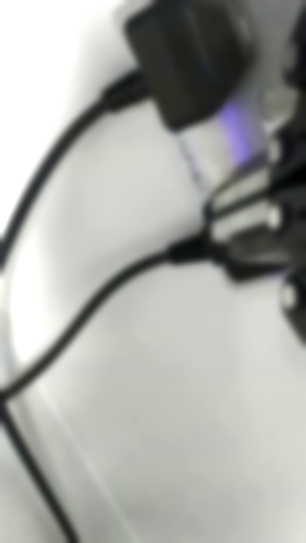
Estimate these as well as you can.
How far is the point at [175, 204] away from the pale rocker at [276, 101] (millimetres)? 72 millimetres
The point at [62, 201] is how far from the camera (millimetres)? 317 millimetres
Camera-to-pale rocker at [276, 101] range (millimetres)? 252 millimetres
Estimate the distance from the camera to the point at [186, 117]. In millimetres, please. 245 millimetres
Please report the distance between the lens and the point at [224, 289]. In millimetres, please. 304 millimetres
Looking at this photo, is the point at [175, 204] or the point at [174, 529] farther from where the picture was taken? the point at [174, 529]
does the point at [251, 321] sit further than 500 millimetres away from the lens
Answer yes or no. no
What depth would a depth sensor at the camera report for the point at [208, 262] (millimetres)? 301 millimetres
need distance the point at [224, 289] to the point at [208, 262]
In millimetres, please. 17 millimetres
